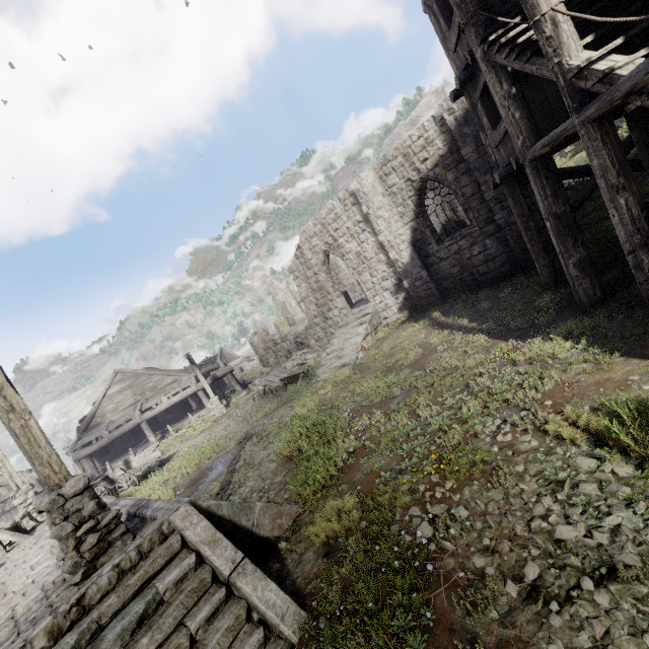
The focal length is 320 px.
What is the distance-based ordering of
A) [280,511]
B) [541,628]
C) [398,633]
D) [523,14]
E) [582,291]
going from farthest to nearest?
[582,291] > [523,14] > [280,511] > [398,633] > [541,628]

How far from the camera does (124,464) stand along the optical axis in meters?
16.8

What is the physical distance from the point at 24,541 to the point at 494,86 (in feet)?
54.9

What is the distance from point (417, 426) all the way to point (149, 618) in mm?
5138

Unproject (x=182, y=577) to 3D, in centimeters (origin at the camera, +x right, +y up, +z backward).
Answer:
(-181, -322, -413)

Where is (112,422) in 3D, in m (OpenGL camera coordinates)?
(-15.20, -7.00, -23.22)

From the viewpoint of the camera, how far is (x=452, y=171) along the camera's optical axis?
13961 millimetres

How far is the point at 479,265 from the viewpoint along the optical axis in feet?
48.4

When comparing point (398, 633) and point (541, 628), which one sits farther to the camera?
point (398, 633)

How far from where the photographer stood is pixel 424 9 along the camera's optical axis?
9.40 m

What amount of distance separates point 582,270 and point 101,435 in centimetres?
2729

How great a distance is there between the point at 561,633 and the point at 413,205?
604 inches

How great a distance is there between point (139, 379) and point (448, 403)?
25.1 metres

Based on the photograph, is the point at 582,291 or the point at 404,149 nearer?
the point at 582,291

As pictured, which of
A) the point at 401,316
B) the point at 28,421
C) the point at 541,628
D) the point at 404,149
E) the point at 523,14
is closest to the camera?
the point at 541,628

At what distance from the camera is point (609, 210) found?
5641 millimetres

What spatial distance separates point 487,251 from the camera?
1436 centimetres

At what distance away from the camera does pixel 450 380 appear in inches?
305

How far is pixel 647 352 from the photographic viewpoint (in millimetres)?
5133

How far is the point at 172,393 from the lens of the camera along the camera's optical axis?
23.9 meters

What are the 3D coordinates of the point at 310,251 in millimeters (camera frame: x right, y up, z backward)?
(-833, 4409, -19734)

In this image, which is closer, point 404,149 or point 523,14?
point 523,14

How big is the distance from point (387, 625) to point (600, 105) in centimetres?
731
